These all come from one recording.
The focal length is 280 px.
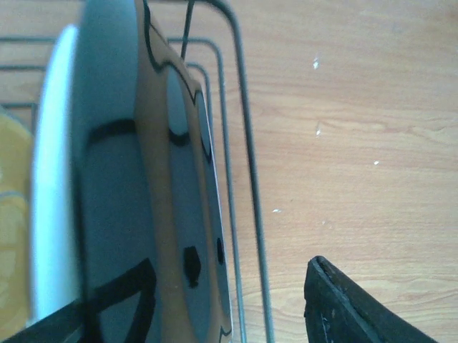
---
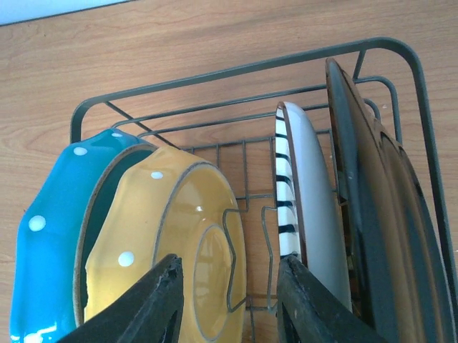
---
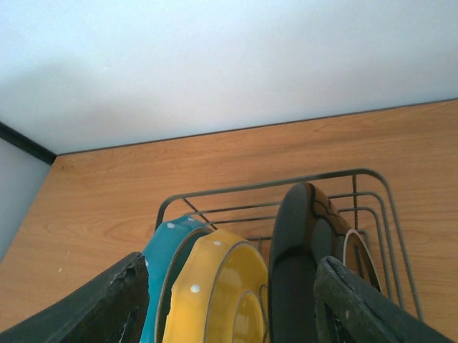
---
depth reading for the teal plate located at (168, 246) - 9.7 in
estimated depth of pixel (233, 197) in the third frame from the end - 11.0 in
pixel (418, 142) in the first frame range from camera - 13.0 in
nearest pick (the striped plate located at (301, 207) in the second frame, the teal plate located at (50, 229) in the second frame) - the striped plate
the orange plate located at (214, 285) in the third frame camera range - 8.4 in
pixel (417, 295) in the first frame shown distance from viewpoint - 12.1 in
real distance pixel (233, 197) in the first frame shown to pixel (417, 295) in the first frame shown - 9.3 in
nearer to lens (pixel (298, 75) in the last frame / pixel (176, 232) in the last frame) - pixel (176, 232) in the last frame
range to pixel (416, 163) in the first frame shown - 12.8 in
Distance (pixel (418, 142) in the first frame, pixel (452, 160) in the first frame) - 2.0 in
